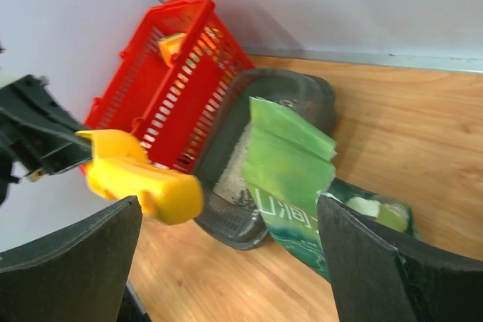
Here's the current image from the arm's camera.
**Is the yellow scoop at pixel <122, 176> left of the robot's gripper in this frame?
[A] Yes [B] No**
[A]

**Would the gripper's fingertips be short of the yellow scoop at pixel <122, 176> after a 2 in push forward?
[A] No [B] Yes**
[A]

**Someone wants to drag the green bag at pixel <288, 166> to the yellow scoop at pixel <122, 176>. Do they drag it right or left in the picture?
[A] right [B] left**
[B]

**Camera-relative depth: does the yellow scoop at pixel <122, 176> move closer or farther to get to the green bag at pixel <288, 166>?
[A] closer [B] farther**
[B]

